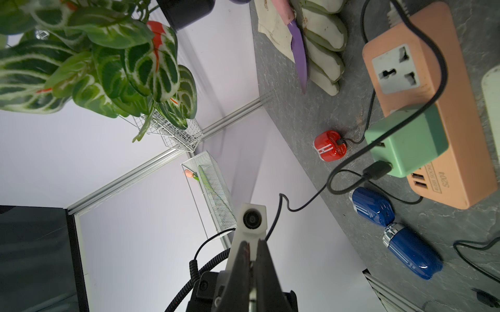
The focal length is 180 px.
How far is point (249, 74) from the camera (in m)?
0.647
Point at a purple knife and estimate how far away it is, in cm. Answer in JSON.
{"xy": [299, 51], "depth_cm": 29.7}
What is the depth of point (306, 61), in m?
0.290
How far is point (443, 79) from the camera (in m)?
0.101
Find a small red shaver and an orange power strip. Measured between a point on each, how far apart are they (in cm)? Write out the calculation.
Small red shaver: pixel (330, 146), depth ≈ 32.2 cm
Orange power strip: pixel (454, 104), depth ≈ 13.4 cm
Difference across the image ≈ 2.7 cm
Depth difference = 32.2 - 13.4 = 18.8 cm
Straight-line distance = sqrt(difference across the image^2 + depth difference^2) = sqrt(2.7^2 + 18.8^2) = 19.0 cm
